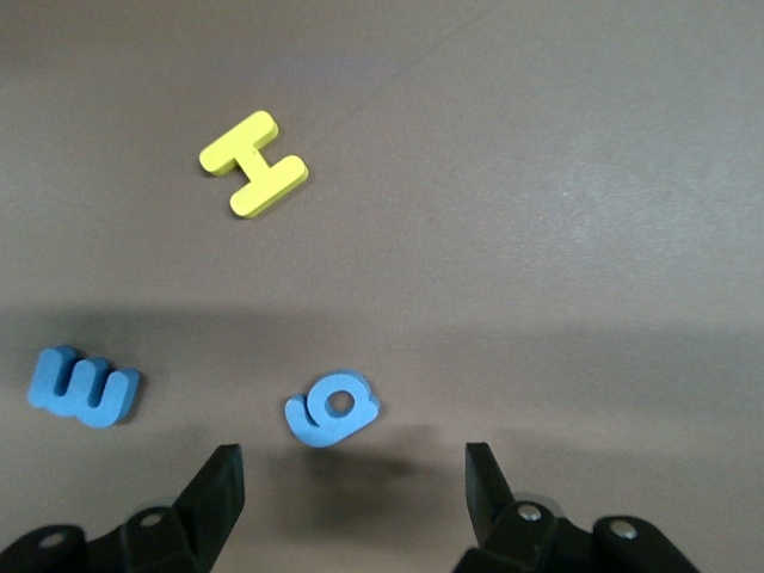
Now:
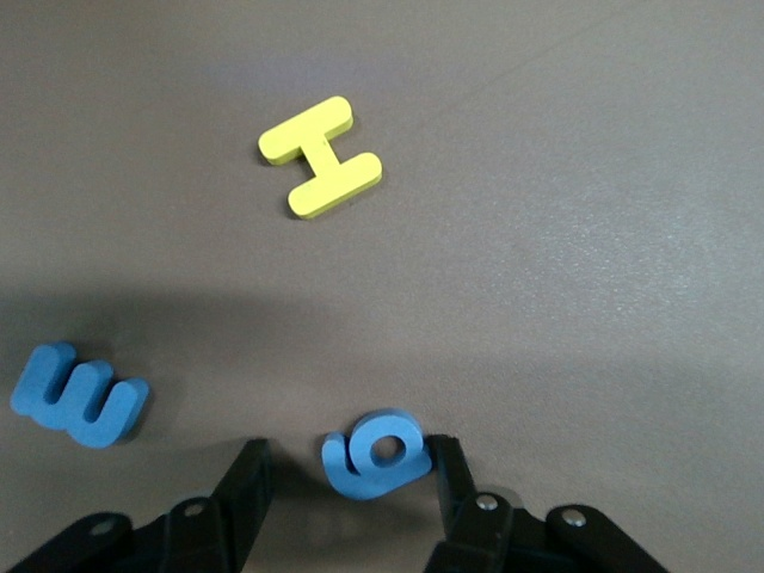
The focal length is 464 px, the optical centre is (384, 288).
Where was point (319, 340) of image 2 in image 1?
[273, 319]
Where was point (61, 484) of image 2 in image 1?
[79, 461]
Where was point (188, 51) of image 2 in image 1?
[132, 88]
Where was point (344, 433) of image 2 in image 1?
[302, 393]
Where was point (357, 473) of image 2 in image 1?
[316, 424]
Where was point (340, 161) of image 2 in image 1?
[270, 166]
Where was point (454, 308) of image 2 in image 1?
[383, 278]
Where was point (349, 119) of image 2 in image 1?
[273, 129]
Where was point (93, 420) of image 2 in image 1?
[96, 406]
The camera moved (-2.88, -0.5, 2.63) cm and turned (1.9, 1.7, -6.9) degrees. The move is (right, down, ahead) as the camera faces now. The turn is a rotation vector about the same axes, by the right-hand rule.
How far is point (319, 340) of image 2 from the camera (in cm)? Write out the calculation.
Match in image 1: (273, 319)
Lens distortion: small
With the camera's turn undone = (273, 319) rotated by (-1.9, -1.7, 6.9) degrees = (254, 320)
Shift in x = 254 - 319 = -65 px
Pixels from centre = 254 - 384 = -130 px
Depth = (focal length * move right - pixels from centre * move ahead) / shift = (464 * (-2.88) - (-130) * 2.63) / (-65) = (-1336.32 - (-341.9)) / (-65) = -994.42 / (-65) = 15.3 cm
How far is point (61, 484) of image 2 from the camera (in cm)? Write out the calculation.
Match in image 1: (79, 461)
Lens distortion: small
With the camera's turn undone = (79, 461) rotated by (-1.9, -1.7, 6.9) degrees = (35, 442)
Shift in y = 442 - 484 = -42 px
Pixels from centre = 442 - 288 = 154 px
Depth = (focal length * move down - pixels from centre * move ahead) / shift = (464 * (-0.5) - 154 * 2.63) / (-42) = (-232 - 405.02) / (-42) = -637.02 / (-42) = 15.2 cm
